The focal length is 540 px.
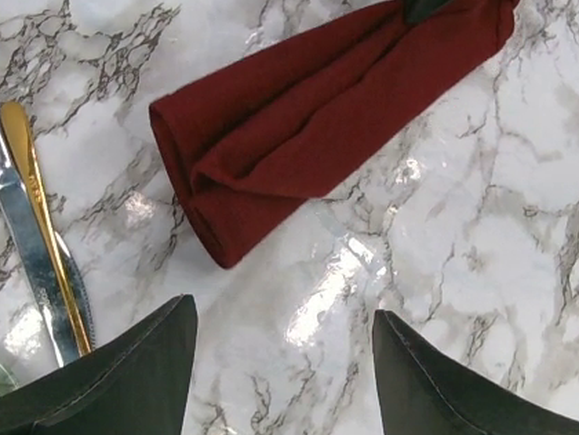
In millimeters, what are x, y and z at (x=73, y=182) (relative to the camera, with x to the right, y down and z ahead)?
(-107, -17, 273)

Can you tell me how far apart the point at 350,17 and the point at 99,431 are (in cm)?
24.9

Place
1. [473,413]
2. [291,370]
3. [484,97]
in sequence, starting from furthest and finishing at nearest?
[484,97], [291,370], [473,413]

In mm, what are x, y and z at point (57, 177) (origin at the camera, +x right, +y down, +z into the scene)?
(-115, -19, 271)

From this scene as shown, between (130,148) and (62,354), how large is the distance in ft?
0.35

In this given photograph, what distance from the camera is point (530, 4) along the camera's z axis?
1.330 ft

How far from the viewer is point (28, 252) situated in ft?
0.84

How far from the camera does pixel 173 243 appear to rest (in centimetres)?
28.4

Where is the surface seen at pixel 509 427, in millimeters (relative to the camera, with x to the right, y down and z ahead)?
(29, 28, 69)

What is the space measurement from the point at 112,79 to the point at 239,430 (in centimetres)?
19.5

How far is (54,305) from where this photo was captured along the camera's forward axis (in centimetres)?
25.6

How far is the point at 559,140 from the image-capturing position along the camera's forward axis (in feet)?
1.29

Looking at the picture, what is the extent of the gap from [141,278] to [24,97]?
0.346ft

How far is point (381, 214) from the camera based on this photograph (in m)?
0.33

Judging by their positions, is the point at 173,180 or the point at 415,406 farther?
the point at 173,180

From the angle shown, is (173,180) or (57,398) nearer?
(57,398)

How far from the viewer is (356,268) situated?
31.8cm

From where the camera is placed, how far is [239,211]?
0.861ft

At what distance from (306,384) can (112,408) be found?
0.22 metres

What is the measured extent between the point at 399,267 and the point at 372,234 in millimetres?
26

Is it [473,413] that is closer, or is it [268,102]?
[473,413]

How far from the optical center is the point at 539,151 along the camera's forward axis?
385mm

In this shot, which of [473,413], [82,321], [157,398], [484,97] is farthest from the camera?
[484,97]
